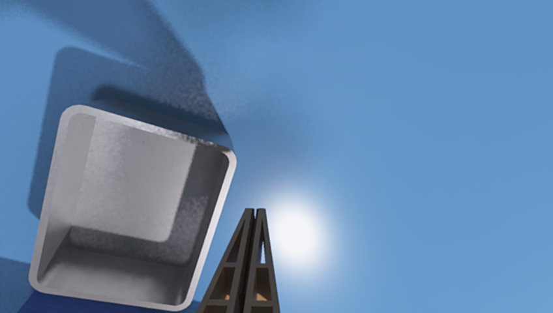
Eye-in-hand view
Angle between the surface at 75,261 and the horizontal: 90 degrees
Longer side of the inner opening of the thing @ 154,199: 81 millimeters
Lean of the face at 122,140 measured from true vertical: 90 degrees
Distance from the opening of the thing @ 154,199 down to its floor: 31 millimeters
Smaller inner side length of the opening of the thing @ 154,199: 65 millimeters
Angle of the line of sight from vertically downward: 19 degrees
